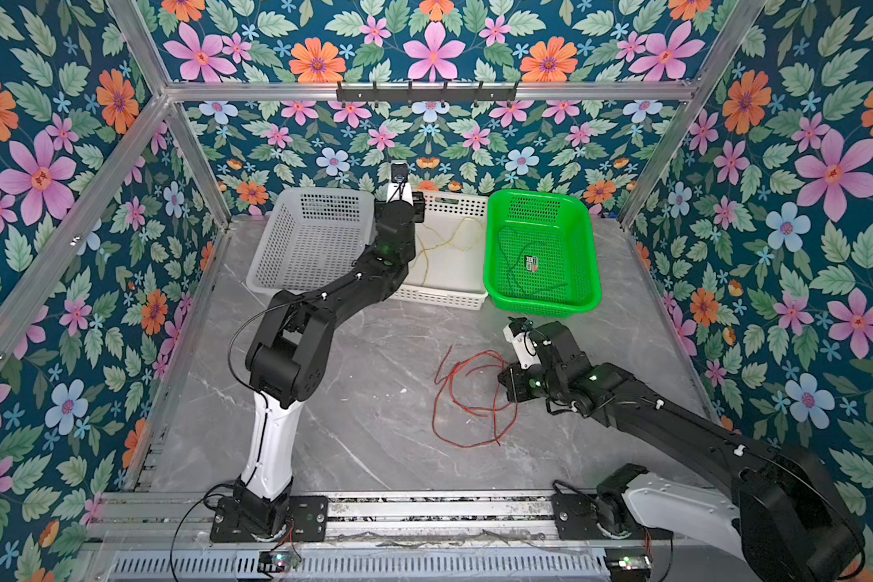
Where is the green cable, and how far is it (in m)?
(511, 270), 1.094 m
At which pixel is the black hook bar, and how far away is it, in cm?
(375, 94), 93.4 cm
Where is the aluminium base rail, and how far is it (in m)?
(115, 520), 0.767 m
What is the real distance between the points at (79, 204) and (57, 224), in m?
0.051
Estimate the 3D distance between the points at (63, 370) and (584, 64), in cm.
115.6
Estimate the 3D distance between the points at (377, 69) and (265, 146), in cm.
35.6
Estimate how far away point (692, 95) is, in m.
0.937
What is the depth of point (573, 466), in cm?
81.2
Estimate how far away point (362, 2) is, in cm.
81.3
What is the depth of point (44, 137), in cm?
66.1
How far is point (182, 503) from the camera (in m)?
0.781
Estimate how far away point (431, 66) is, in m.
0.919
